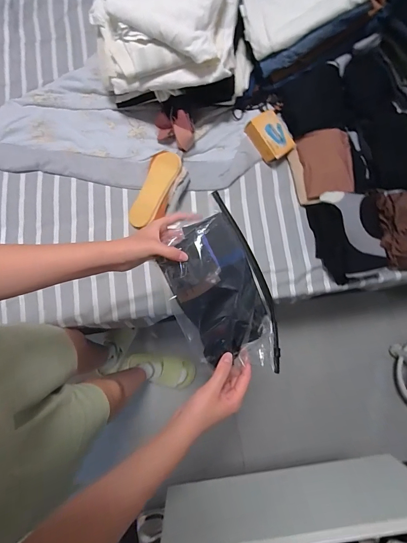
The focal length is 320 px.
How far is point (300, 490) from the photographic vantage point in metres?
0.633

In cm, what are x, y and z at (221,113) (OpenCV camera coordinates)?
(4.7, -44.0, 82.6)

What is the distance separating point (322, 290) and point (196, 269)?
0.486 meters

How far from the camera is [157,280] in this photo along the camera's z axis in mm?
788

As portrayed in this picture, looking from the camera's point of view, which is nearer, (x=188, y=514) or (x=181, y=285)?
(x=181, y=285)

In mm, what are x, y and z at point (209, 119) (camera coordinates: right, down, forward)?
(14, -420, 819)

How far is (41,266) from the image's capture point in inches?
15.60

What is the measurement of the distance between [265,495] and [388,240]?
58.0cm

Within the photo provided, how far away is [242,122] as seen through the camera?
81.7cm

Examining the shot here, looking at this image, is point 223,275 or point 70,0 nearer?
point 223,275

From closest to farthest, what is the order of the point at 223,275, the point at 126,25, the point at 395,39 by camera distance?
the point at 223,275 < the point at 126,25 < the point at 395,39

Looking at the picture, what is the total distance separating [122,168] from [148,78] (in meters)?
0.229

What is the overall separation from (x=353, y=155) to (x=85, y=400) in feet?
2.702

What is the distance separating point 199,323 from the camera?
0.451 m

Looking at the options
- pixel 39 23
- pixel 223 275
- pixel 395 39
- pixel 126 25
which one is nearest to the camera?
pixel 223 275

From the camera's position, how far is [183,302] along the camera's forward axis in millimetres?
458

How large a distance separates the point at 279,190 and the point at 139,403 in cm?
85.2

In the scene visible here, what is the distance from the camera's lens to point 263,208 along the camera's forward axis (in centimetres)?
80.7

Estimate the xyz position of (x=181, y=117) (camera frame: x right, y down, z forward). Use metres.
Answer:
(-0.057, -0.392, 0.754)

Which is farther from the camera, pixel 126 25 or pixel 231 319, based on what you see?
pixel 126 25

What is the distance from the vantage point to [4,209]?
813 mm

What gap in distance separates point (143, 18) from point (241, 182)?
0.421 m

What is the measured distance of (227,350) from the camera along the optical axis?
0.450 meters
